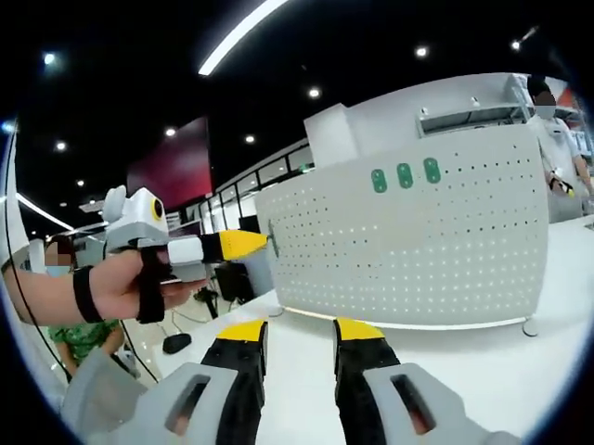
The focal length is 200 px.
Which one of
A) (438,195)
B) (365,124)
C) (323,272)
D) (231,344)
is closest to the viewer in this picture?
(231,344)

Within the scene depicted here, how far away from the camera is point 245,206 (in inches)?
209.83

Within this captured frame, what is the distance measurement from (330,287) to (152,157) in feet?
3.075

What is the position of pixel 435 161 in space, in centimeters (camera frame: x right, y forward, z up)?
(22.8, 25.8, 11.4)

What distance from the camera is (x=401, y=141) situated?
7.379ft

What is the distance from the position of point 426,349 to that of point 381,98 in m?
3.109

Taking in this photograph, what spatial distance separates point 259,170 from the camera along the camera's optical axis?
478.3 cm

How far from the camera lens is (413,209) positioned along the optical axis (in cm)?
30.3

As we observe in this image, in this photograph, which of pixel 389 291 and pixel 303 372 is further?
pixel 389 291

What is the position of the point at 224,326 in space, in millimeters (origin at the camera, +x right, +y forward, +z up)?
(-234, 520, -301)

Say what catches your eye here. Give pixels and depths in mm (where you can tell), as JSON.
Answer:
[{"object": "plate", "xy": [418, 250], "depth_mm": 310}, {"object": "person", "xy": [555, 139]}]

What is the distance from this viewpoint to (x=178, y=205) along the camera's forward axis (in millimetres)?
682

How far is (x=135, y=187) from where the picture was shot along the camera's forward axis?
719 mm

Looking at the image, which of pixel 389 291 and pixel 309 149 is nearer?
pixel 389 291

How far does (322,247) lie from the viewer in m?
0.448

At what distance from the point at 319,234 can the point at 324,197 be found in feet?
0.281

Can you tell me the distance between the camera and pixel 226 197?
18.971 ft

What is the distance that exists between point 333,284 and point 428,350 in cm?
26.9
